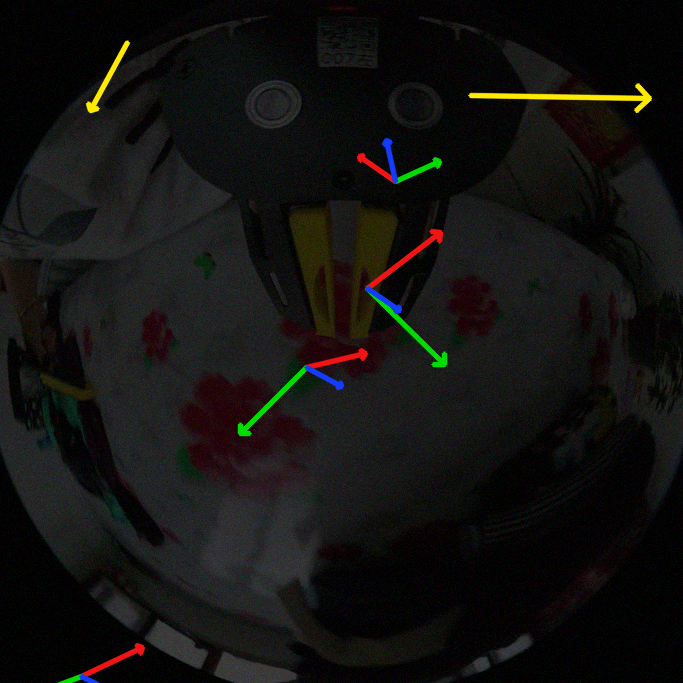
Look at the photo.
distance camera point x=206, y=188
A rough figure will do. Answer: Point x=206, y=188 sits 0.21 meters from the camera.
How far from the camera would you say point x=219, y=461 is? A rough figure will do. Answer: The distance between the lens and point x=219, y=461 is 0.23 meters.
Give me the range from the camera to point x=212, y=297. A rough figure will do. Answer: The distance from the camera to point x=212, y=297 is 0.23 meters.
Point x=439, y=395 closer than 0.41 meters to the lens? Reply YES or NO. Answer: YES
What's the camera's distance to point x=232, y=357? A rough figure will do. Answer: Point x=232, y=357 lies at roughly 0.23 meters from the camera.
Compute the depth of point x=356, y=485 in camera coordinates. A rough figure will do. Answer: Looking through the camera, point x=356, y=485 is about 0.23 meters away.
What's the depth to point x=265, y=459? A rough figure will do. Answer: The camera's distance to point x=265, y=459 comes out to 0.23 meters.
